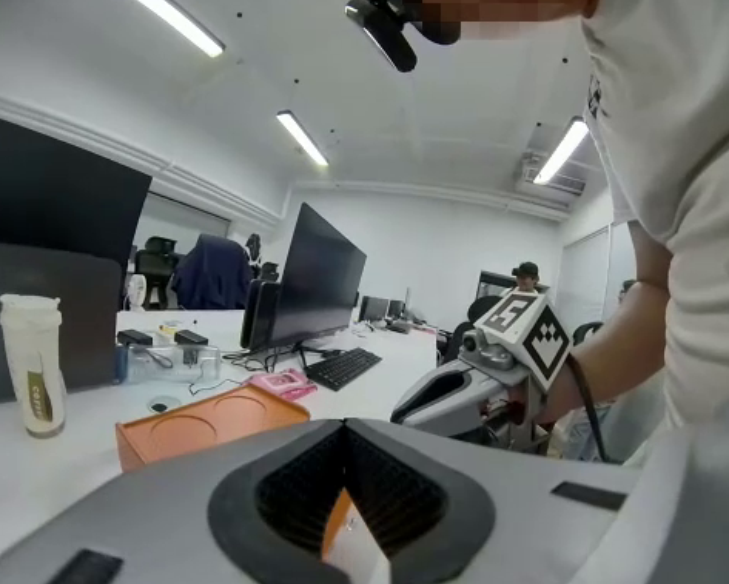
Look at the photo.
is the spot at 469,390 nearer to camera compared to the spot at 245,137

yes

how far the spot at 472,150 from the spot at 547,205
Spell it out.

one hundred forty-seven centimetres

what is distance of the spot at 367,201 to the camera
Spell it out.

four hundred five centimetres

